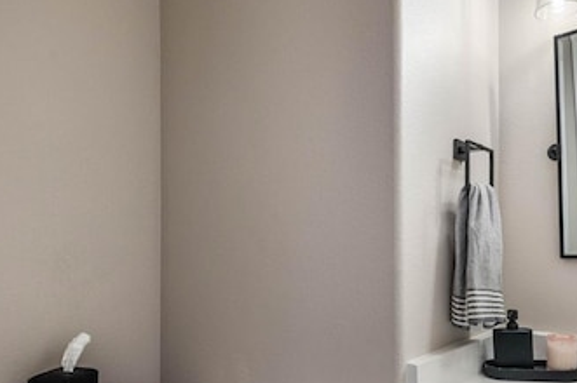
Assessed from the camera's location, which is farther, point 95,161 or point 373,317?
point 95,161

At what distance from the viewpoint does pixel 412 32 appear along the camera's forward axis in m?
1.11

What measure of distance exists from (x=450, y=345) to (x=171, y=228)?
3.64ft

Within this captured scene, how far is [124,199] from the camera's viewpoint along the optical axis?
1.77 metres

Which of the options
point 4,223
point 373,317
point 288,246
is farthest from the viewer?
point 4,223

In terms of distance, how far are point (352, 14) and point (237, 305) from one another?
0.90 metres

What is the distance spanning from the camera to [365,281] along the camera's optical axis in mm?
1069

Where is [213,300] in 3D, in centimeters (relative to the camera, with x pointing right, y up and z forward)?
(-24, -37, 153)

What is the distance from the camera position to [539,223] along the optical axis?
1.32m

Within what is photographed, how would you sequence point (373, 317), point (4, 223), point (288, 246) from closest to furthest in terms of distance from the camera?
point (373, 317)
point (288, 246)
point (4, 223)

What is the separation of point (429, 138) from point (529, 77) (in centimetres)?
54

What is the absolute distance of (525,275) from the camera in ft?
4.34

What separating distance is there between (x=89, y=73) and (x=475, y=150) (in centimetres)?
132

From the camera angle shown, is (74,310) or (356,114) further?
(74,310)

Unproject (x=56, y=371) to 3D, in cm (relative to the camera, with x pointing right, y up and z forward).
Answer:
(-67, -54, 141)

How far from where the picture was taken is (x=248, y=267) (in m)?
1.40

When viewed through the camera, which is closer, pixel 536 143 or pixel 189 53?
pixel 536 143

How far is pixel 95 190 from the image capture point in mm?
1707

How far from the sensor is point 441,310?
1122mm

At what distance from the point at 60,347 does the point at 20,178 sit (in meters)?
0.55

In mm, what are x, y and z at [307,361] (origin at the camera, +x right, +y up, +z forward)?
(56, -463, 1182)

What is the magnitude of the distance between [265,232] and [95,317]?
0.73 meters

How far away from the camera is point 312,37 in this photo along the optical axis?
50.8 inches
